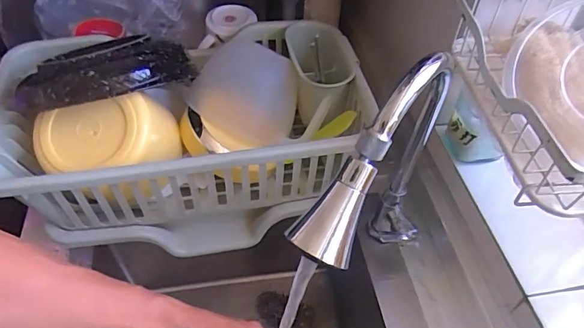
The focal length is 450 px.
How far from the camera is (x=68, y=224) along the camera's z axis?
53.8cm

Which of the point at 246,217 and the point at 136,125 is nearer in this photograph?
the point at 136,125

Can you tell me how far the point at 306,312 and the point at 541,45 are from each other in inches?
20.08

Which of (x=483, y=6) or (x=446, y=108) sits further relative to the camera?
(x=446, y=108)

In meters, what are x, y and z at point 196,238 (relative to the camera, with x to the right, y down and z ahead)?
(-0.126, 0.097, 0.590)

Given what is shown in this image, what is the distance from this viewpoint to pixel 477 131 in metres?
0.539

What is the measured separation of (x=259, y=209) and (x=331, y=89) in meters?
0.182

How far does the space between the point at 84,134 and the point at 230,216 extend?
8.06 inches

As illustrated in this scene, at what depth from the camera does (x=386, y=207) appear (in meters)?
0.581

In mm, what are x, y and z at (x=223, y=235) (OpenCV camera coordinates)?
(-91, 95, 596)

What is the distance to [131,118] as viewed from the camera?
0.499 metres

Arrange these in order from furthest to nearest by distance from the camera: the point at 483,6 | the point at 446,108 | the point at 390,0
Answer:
the point at 390,0 → the point at 446,108 → the point at 483,6

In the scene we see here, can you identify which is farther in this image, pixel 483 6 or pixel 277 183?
pixel 277 183

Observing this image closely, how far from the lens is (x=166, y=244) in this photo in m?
0.576

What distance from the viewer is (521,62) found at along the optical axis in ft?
1.283

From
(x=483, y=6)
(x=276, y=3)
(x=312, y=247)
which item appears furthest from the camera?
(x=276, y=3)

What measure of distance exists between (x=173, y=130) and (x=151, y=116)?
4.3 cm

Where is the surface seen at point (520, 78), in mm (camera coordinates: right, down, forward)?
(200, -74, 392)

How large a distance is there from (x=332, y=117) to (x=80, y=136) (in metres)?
0.312

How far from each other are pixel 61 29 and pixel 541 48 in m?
0.651

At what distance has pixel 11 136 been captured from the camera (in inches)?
20.12

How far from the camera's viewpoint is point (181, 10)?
2.247 ft

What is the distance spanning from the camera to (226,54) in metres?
0.627
